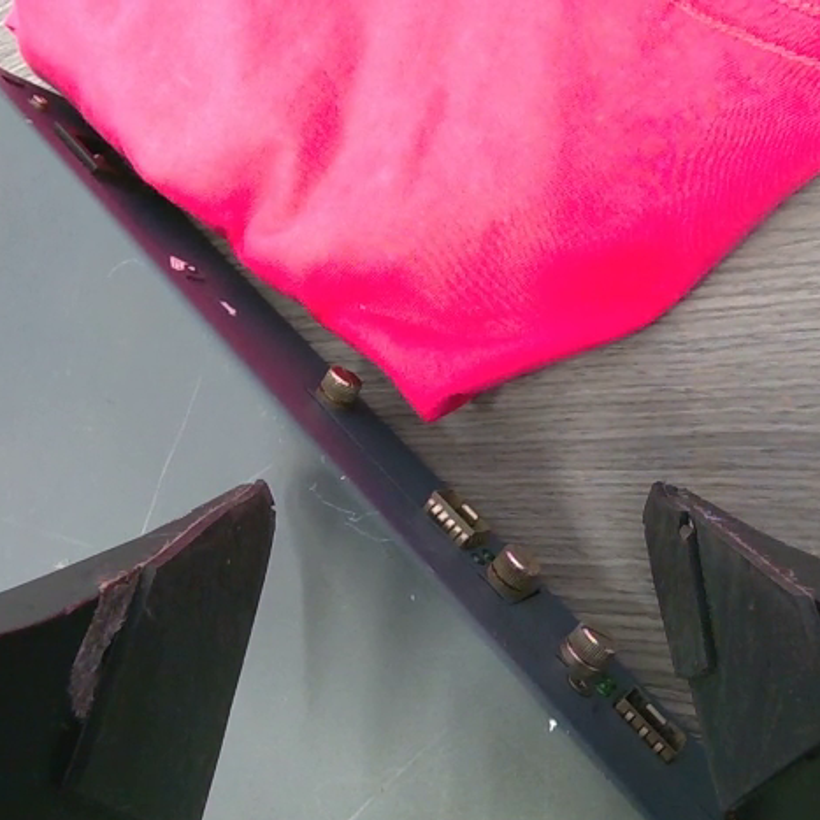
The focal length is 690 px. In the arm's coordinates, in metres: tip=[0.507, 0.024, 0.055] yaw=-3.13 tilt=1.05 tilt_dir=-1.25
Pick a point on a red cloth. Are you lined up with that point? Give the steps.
Red cloth: at (487, 185)
Going straight down, the gripper lands at: (524, 501)
Gap right in the picture: about 0.000 m
Gap up in the picture: about 0.078 m
Picture right, in the arm's axes = (cos(yaw), sin(yaw)) = (cos(-3.13), sin(-3.13)) = (-1.000, -0.012)
Picture up, in the arm's axes = (-sin(yaw), cos(yaw)) = (0.012, -1.000)
Move = gap right * picture right + gap up * picture up = 0.000 * (-1.000, -0.012) + 0.078 * (0.012, -1.000) = (0.001, -0.078) m
Target = tip + move = (0.507, 0.024) + (0.001, -0.078) = (0.508, -0.054) m
Distance to move = sqrt(0.001^2 + (-0.078)^2) = 0.078 m
Lined up (within 0.02 m)? 0.078 >= 0.02, so no
